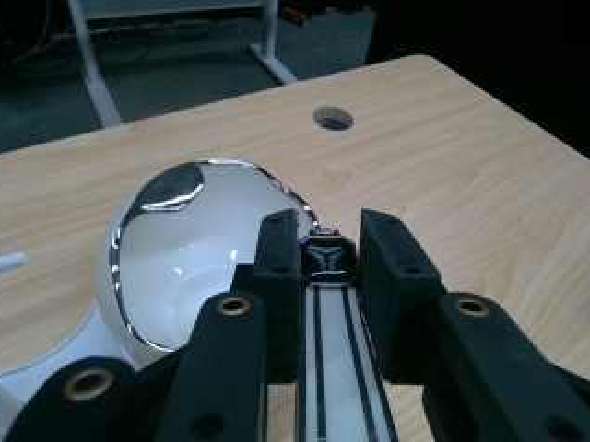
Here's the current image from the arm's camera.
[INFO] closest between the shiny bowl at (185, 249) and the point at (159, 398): the point at (159, 398)
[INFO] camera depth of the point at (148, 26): 191.7 cm
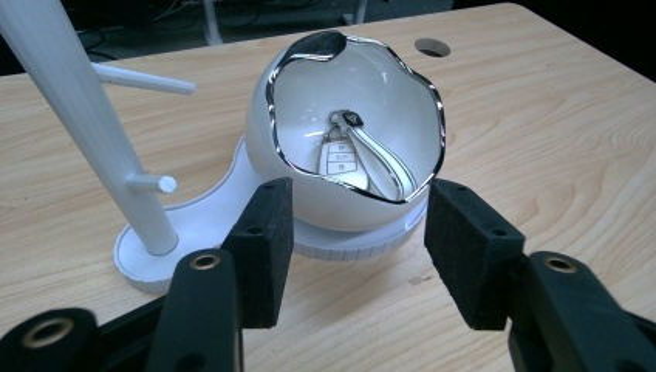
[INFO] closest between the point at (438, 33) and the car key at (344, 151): the car key at (344, 151)
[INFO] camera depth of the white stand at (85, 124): 13.8 cm
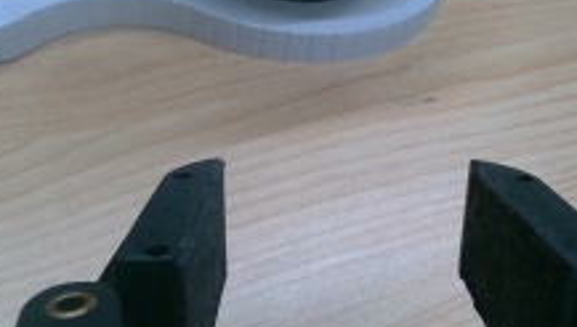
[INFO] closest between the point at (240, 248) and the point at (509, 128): the point at (240, 248)
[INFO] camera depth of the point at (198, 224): 8.5 cm
